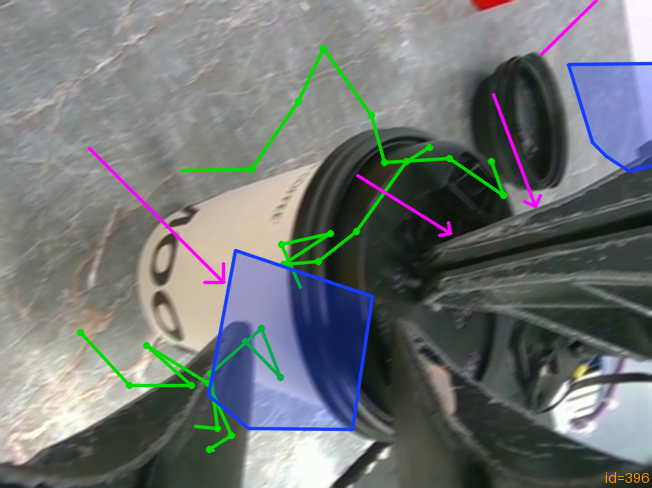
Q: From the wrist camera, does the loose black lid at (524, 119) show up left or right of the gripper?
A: Right
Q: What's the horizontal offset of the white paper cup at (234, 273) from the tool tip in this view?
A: Left by 0.9 inches
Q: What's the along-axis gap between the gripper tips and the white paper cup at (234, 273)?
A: Approx. 1.0 inches
